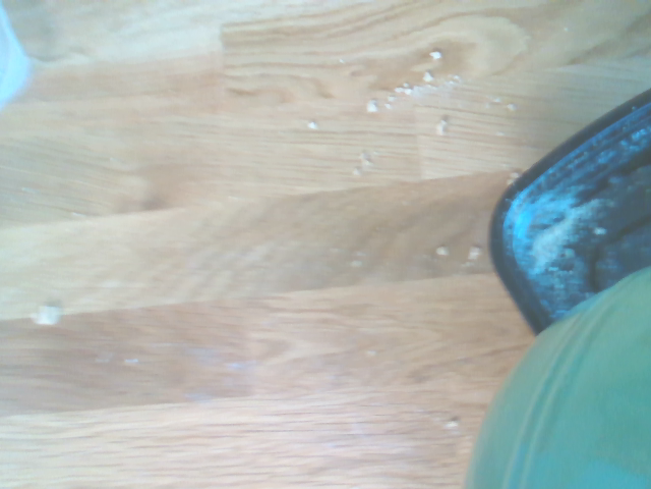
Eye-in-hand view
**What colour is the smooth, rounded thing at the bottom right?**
It is green.

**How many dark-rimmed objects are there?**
There is one dark-rimmed object.

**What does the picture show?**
A wooden surface scattered with pale crumbs, with a dark-rimmed, dusty object and a smooth green object at the right edge.

**Is the spot at pixel x=153, y=473 in excess of 40 cm from the lens?**
no

**What's the distance from my viewpoint to the point located at x=570, y=224?**
In camera coordinates, the point located at x=570, y=224 has a depth of 28.5 cm.

